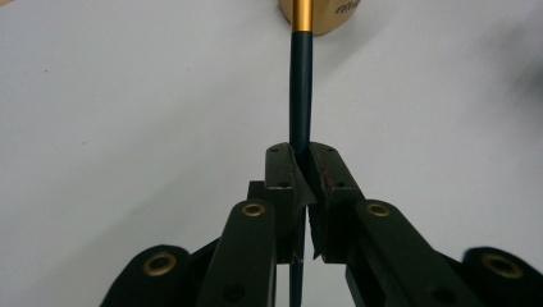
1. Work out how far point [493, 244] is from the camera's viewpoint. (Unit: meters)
0.237
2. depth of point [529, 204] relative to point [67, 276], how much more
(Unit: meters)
0.077
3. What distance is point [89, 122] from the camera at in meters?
0.215
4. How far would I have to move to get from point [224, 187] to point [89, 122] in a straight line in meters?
0.118
